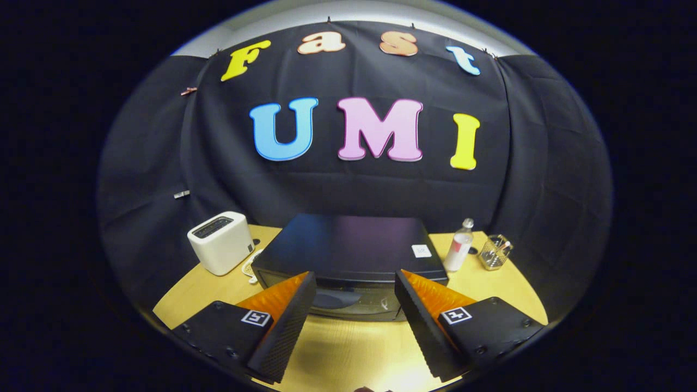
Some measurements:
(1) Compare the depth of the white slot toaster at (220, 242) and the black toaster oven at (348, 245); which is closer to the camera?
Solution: the black toaster oven
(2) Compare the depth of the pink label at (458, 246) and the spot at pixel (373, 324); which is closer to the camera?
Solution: the spot at pixel (373, 324)
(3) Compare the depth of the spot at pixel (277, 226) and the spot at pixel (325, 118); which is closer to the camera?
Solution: the spot at pixel (325, 118)
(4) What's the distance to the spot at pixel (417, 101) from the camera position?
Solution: around 64.7 cm
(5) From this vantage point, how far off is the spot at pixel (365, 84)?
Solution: around 62.1 cm
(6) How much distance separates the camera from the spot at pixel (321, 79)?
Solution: around 60.5 cm
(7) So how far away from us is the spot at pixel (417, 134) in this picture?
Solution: around 70.0 cm
